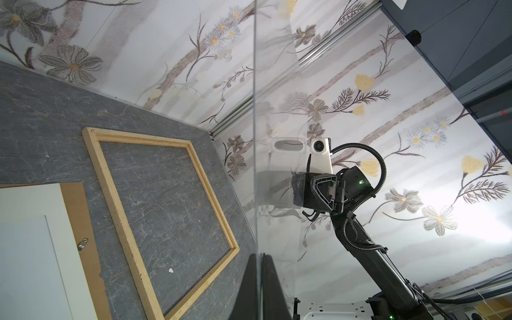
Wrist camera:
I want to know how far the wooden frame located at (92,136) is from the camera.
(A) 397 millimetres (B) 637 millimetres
A
